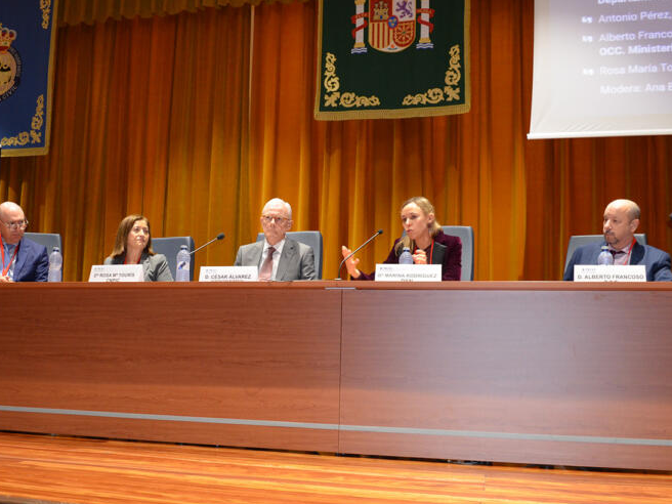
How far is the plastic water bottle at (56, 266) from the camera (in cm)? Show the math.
Edge pixels: (55, 247), (54, 282)
Real span ≈ 14.6 cm
Span in pixels = √((55 - 54)² + (282 - 247)²) = 35 px
Focal length ≈ 670 px
Distance from the camera = focal length · real span / span in pixels = 670 · 14.6 / 35 = 279.5 cm
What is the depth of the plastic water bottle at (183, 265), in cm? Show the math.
Edge pixels: (183, 244), (182, 281)
Real span ≈ 15.0 cm
Span in pixels = √((183 - 182)² + (281 - 244)²) = 37 px
Distance from the camera = focal length · real span / span in pixels = 670 · 15.0 / 37 = 271.6 cm
